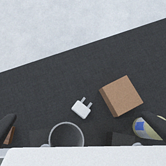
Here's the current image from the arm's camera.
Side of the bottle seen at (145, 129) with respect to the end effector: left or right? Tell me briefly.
Looks like right.
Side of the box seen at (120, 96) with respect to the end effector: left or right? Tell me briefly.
Looks like right.
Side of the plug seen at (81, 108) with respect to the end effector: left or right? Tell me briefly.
Looks like right.
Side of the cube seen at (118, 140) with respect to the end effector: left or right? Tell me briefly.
Looks like right.
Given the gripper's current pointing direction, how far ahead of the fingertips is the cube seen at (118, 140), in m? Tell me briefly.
The cube seen at (118, 140): 0.296 metres.
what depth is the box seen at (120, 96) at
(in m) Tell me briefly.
It's about 0.496 metres away.
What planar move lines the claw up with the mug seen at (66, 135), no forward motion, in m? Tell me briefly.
That's 0.001 metres left and 0.192 metres down.
